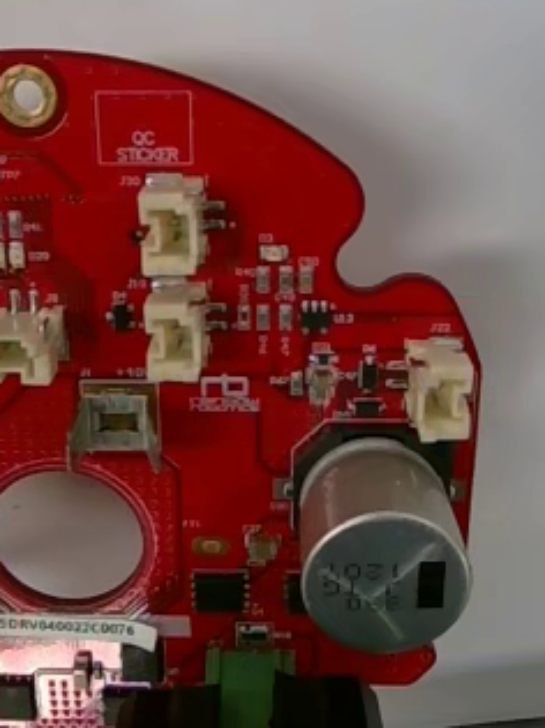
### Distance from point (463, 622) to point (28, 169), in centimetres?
about 9.2 centimetres

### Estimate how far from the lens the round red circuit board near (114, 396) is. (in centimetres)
about 10.0 centimetres

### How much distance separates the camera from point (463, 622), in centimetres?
about 13.9 centimetres

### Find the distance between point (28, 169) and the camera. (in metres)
about 0.091 metres

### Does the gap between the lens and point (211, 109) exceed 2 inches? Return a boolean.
true

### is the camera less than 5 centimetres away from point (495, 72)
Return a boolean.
false

